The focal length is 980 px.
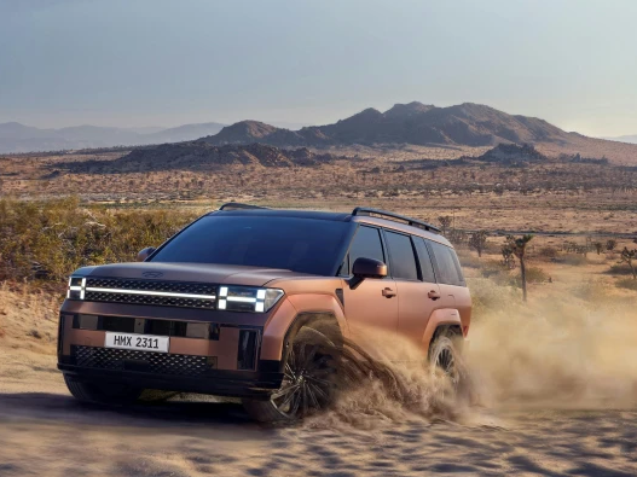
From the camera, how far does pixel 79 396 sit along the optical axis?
7927 millimetres

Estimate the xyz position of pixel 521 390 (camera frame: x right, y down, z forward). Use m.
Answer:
(2.34, 1.76, 11.48)

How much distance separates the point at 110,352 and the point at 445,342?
3543 mm

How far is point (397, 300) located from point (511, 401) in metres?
2.90

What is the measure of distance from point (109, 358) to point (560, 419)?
170 inches

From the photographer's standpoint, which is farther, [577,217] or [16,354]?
[577,217]

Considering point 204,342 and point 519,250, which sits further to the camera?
point 519,250

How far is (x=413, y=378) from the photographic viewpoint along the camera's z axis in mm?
8660

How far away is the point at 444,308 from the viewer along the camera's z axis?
942 centimetres

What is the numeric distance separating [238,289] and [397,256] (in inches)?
91.1

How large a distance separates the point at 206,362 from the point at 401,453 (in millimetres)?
1496

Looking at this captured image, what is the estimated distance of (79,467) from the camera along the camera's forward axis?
5.58 meters

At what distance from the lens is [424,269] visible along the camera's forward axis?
30.4 ft

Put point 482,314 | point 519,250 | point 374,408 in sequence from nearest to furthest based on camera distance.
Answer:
1. point 374,408
2. point 482,314
3. point 519,250

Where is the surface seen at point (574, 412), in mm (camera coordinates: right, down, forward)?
(2492, 1697, 9705)

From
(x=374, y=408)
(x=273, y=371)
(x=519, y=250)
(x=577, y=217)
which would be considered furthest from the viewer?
(x=577, y=217)

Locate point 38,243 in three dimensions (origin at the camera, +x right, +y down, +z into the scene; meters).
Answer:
(-4.95, 0.09, 16.97)

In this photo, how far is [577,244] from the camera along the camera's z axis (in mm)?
46193

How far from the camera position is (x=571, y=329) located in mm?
17523

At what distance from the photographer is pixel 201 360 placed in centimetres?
687

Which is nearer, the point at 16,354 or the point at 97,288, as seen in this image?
the point at 97,288

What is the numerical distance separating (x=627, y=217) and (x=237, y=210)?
5951 centimetres

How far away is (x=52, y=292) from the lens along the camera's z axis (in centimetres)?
1598
